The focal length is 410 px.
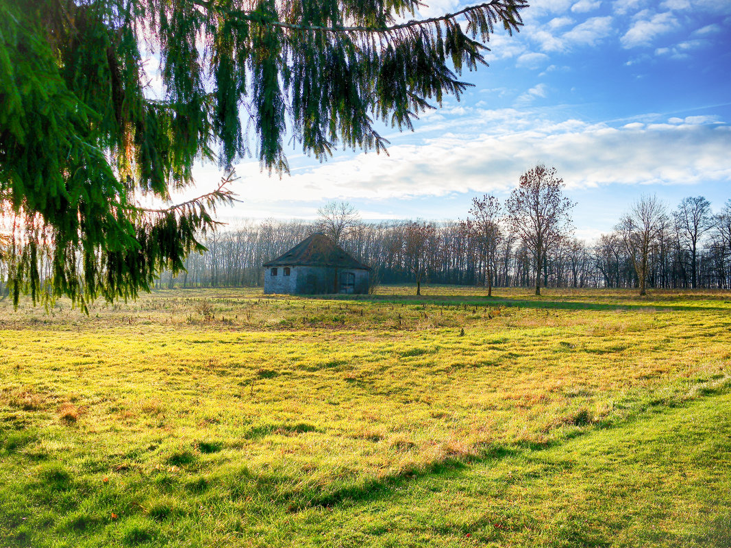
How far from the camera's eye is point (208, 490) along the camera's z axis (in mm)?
4069

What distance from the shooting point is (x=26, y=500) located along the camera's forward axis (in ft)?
11.8

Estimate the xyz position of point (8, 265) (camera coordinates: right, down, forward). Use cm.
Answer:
(-328, -8, 374)

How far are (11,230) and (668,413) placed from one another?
9292mm

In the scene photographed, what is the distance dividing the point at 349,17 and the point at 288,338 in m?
12.0

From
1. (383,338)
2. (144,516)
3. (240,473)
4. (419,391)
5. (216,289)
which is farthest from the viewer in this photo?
(216,289)

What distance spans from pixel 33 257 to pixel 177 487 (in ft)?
8.37

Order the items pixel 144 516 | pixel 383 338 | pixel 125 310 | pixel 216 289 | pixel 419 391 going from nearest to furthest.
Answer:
1. pixel 144 516
2. pixel 419 391
3. pixel 383 338
4. pixel 125 310
5. pixel 216 289

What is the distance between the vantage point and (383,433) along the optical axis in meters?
6.20

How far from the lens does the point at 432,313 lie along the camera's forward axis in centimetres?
2269

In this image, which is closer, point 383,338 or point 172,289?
point 383,338

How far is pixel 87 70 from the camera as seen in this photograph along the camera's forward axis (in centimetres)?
307

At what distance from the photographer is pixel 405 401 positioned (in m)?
8.37

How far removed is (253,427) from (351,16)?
18.2 feet

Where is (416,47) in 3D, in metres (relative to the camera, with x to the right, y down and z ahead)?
(0.50, -2.20, 3.99)

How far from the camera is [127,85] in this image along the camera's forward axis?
124 inches

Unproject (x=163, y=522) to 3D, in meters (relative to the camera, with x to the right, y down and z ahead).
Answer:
(-1.73, 2.13, 3.50)

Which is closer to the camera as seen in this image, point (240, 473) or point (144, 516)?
point (144, 516)

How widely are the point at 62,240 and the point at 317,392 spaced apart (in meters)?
6.43

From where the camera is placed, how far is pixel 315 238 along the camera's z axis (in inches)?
1629

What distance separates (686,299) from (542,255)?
11.5 metres

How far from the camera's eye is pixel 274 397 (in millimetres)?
8173

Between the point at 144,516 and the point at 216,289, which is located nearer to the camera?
the point at 144,516
